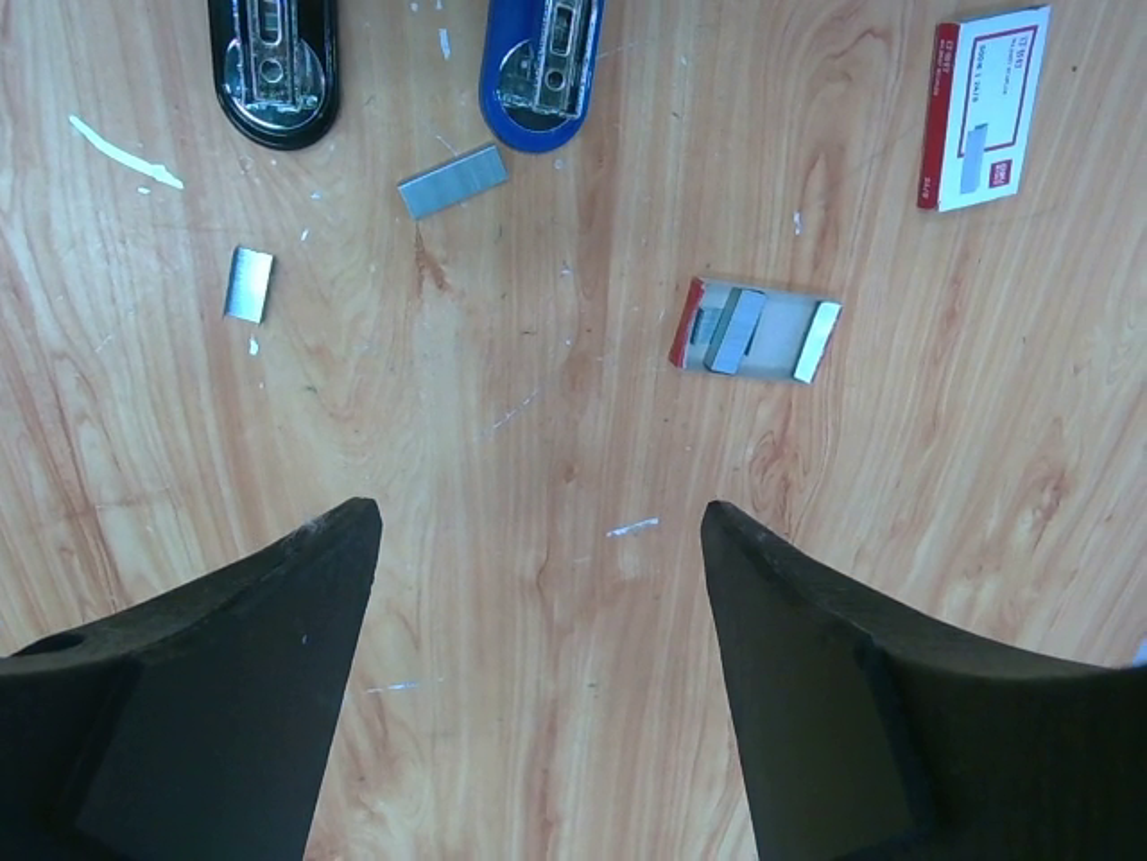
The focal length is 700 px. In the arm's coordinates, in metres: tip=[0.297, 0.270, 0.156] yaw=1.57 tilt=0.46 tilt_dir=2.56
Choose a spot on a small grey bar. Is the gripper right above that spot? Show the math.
Small grey bar: pixel (475, 171)
Spot straight below the gripper: (456, 310)
Error right in the image ≈ 0.010 m
Error up in the image ≈ 0.052 m
Image right, in the arm's axes = (cos(yaw), sin(yaw)) = (cos(1.57), sin(1.57)) = (0.001, 1.000)
Image up, in the arm's axes = (-sin(yaw), cos(yaw)) = (-1.000, 0.001)
Move = error right * image right + error up * image up = 0.010 * (0.001, 1.000) + 0.052 * (-1.000, 0.001) = (-0.052, 0.010) m
Goal = tip + move = (0.297, 0.270) + (-0.052, 0.010) = (0.245, 0.280) m
Length of the move = sqrt((-0.052)^2 + 0.010^2) = 0.053 m
Lined up (within 0.02 m)? 0.053 >= 0.02, so no
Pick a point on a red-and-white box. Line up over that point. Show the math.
Red-and-white box: pixel (990, 58)
Spot straight below the gripper: (456, 310)
Error right in the image ≈ 0.203 m
Error up in the image ≈ 0.088 m
Image right, in the arm's axes = (cos(yaw), sin(yaw)) = (cos(1.57), sin(1.57)) = (0.001, 1.000)
Image up, in the arm's axes = (-sin(yaw), cos(yaw)) = (-1.000, 0.001)
Move = error right * image right + error up * image up = 0.203 * (0.001, 1.000) + 0.088 * (-1.000, 0.001) = (-0.088, 0.203) m
Goal = tip + move = (0.297, 0.270) + (-0.088, 0.203) = (0.209, 0.473) m
Length of the move = sqrt((-0.088)^2 + 0.203^2) = 0.221 m
Lined up before moving (within 0.02 m)? 0.221 >= 0.02, so no
